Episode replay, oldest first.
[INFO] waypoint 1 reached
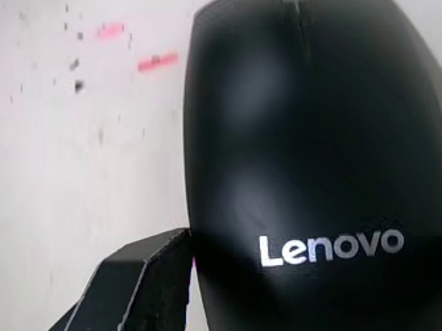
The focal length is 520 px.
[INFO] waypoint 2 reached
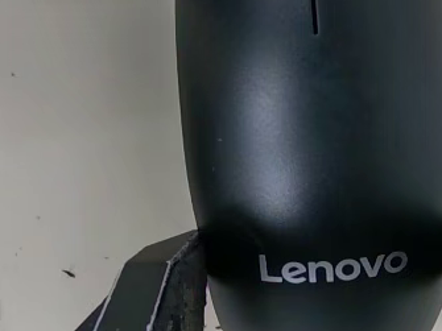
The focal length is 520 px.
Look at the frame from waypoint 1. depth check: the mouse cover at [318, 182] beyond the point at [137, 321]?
Yes.

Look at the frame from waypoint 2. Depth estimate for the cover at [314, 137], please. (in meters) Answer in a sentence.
It's about 0.085 m away.

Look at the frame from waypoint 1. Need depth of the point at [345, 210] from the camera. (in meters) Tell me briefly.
Estimated at 0.094 m.

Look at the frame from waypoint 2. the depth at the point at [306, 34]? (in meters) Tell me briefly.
About 0.088 m.

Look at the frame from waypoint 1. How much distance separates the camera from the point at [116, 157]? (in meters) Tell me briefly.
0.131 m from the camera.

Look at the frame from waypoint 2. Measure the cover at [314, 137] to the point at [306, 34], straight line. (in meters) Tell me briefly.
Looks like 0.018 m.

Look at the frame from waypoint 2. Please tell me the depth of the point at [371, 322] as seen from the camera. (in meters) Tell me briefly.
Depth: 0.085 m.

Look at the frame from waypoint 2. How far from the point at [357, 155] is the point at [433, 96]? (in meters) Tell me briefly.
Around 0.019 m.

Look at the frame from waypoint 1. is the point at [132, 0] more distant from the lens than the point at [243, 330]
Yes.

